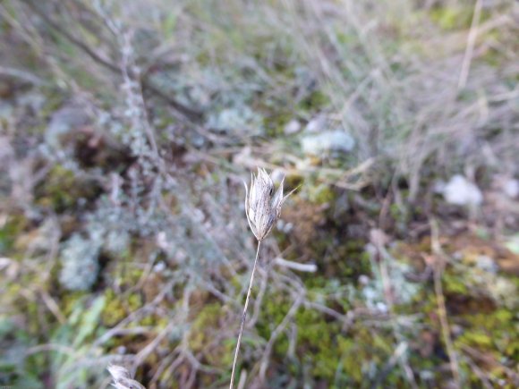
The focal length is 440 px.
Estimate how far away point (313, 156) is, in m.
0.381
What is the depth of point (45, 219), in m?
0.390
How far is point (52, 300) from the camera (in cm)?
34.5
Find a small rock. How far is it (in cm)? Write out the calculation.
Location: (327, 142)
Endpoints: (301, 144), (354, 140)
Span in pixels = √((354 − 301)² + (144 − 140)²) = 53 px
True span ≈ 4.7 cm
Distance from the camera = focal length × true span ÷ span in pixels = 440 × 4.7 ÷ 53 = 39.0 cm
